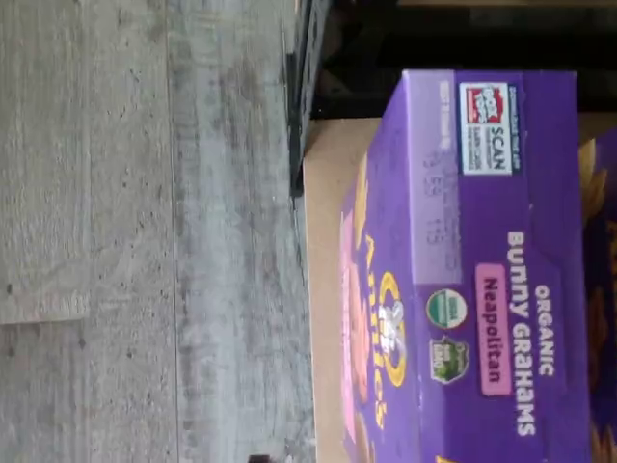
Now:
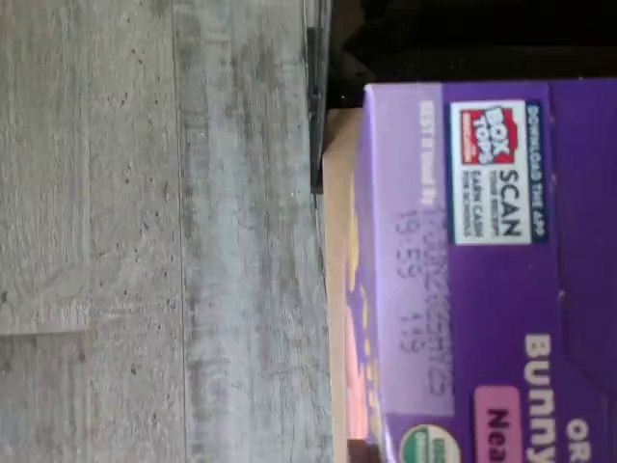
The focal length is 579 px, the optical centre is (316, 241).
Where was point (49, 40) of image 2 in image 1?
[54, 60]
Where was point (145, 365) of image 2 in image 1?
[140, 349]
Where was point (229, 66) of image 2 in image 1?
[217, 85]
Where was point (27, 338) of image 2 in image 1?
[30, 326]
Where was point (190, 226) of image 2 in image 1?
[182, 225]
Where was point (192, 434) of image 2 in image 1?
[183, 411]
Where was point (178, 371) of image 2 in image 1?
[171, 355]
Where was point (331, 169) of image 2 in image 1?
[311, 170]
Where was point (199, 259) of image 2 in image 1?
[189, 255]
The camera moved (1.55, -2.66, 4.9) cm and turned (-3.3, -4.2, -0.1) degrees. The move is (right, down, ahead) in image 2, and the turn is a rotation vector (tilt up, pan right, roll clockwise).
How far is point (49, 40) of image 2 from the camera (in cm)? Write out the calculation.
In image 1: (54, 60)
Lens distortion: small
Corrected for the turn = (54, 60) rotated by (3.3, 4.2, 0.1) degrees = (99, 28)
Shift in x = 99 - 49 = 50 px
Pixels from centre = 99 - 316 = -217 px
Depth = (focal length * move right - pixels from centre * move ahead) / shift = (579 * 1.55 - (-217) * 4.9) / 50 = (897.45 - (-1063.3)) / 50 = 1960.75 / 50 = 39.2 cm
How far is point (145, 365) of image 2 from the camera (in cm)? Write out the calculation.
In image 1: (140, 349)
Lens distortion: small
Corrected for the turn = (140, 349) rotated by (3.3, 4.2, 0.1) degrees = (187, 313)
Shift in y = 313 - 365 = -52 px
Pixels from centre = 313 - 241 = 72 px
Depth = (focal length * move down - pixels from centre * move ahead) / shift = (579 * (-2.66) - 72 * 4.9) / (-52) = (-1540.14 - 352.8) / (-52) = -1892.94 / (-52) = 36.4 cm
